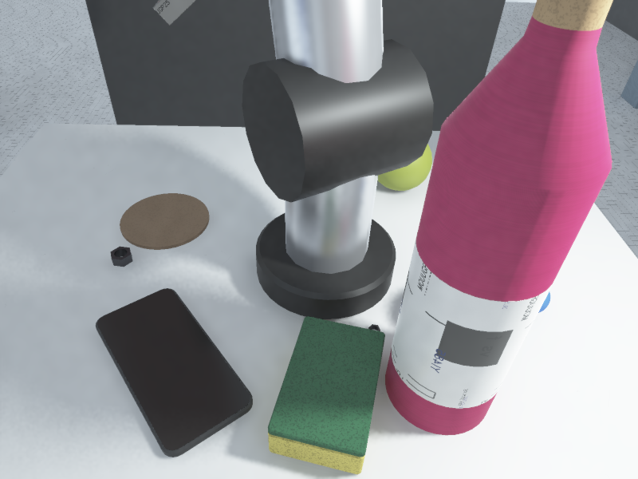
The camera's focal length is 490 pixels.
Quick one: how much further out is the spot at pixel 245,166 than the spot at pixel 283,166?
Approximately 283 millimetres
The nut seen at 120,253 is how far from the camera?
Approximately 513 millimetres
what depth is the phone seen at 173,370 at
Approximately 403 millimetres
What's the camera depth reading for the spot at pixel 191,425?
Approximately 368 millimetres
